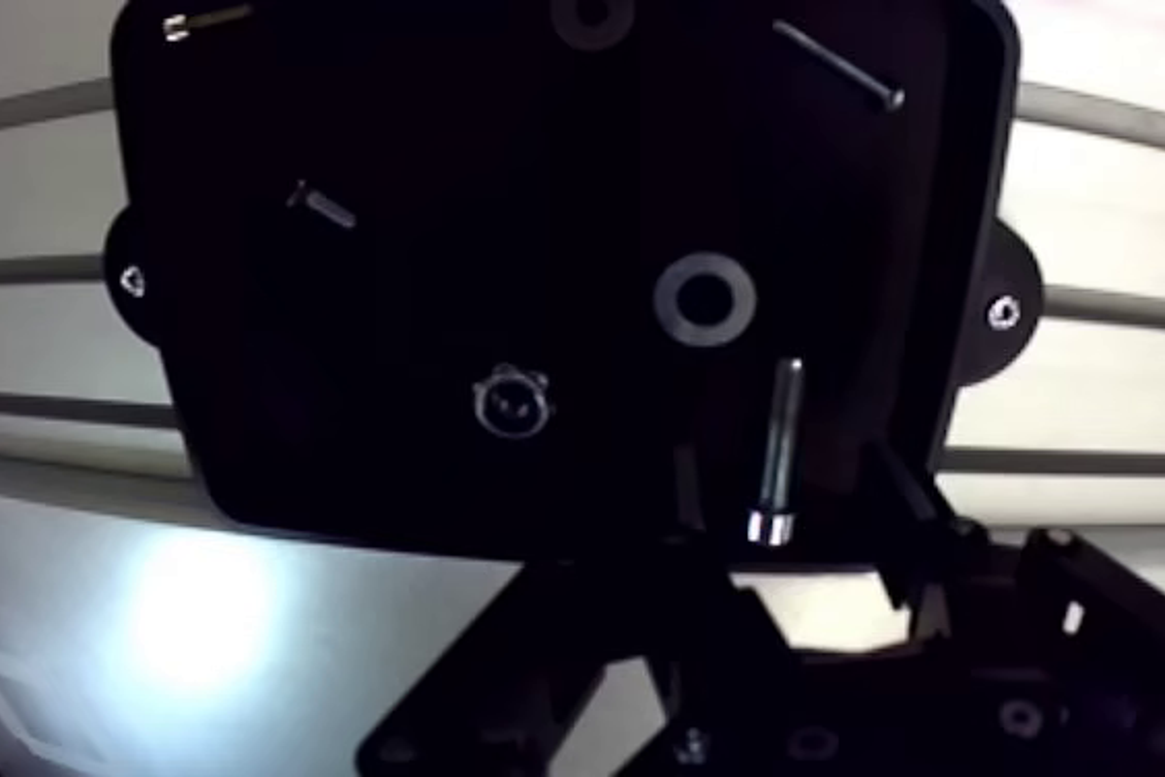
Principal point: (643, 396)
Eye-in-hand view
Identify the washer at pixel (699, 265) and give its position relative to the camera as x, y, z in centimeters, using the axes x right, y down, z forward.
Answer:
(1.2, -2.9, 17.6)
